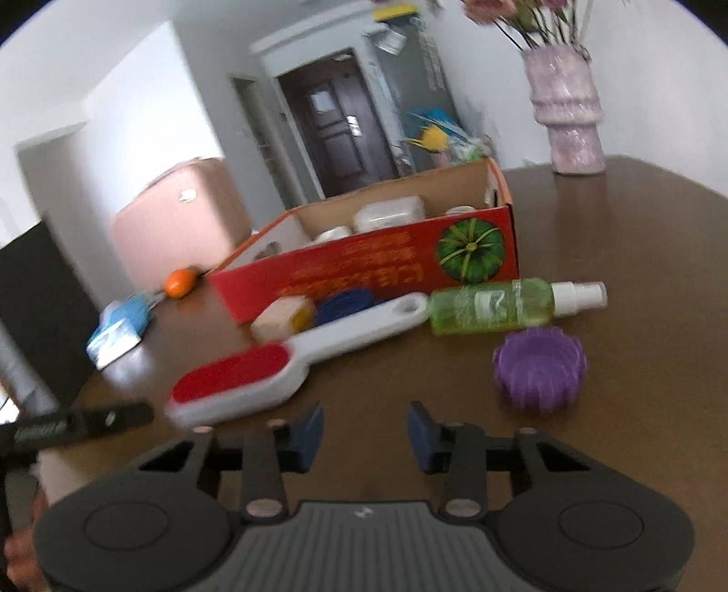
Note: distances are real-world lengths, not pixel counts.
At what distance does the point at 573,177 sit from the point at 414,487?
22.29 inches

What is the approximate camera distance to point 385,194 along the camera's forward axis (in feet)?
1.53

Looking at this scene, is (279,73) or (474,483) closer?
(474,483)

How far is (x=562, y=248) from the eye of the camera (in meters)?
0.29

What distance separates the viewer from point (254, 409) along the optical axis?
24.5 cm

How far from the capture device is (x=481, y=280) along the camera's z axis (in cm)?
27.3

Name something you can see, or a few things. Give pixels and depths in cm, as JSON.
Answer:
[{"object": "green spray bottle", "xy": [501, 305], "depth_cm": 21.4}, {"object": "purple ribbed cup", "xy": [539, 369], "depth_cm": 16.4}, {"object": "beige block", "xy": [282, 317], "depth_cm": 29.3}, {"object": "red cardboard box", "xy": [364, 269], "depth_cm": 29.9}]

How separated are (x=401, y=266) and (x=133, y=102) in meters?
3.45

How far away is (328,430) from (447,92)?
311.7cm

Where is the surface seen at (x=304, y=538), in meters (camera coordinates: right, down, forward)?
(-0.010, 0.035, 0.048)

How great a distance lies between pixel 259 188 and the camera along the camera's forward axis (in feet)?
9.84

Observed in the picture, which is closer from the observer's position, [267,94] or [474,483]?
[474,483]

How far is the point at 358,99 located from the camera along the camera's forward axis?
3.85 meters

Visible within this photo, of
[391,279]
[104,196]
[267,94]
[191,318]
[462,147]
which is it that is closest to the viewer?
[391,279]

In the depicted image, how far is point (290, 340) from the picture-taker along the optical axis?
0.861 feet

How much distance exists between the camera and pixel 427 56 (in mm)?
2177

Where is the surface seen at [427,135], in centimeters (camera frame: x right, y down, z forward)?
(48.4, -153.2, 234.6)

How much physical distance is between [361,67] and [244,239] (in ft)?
14.46
